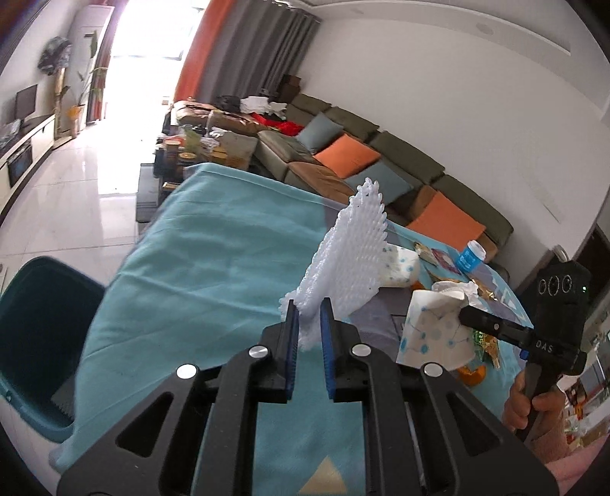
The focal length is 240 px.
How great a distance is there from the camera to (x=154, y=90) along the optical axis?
7.788 feet

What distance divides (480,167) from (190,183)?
194.5cm

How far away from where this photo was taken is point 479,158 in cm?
139.1

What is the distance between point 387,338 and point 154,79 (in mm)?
4038

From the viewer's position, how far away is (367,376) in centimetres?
6.2

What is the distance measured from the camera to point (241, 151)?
101.4 centimetres

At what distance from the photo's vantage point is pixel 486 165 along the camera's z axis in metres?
1.351

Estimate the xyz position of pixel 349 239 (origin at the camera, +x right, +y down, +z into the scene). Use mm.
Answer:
(26, -4, 144)

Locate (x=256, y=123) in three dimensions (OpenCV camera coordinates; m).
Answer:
(-0.547, -1.278, 2.187)

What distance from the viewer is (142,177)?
80.5cm

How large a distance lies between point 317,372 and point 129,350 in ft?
0.472

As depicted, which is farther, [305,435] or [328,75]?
[328,75]

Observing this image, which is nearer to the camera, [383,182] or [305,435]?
[305,435]

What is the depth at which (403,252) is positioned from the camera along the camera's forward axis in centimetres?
31.8

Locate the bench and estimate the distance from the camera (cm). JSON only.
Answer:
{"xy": [190, 268], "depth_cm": 19.3}

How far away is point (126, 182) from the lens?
134.3cm

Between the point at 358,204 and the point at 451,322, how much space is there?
0.446 feet

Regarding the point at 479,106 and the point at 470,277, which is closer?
the point at 470,277
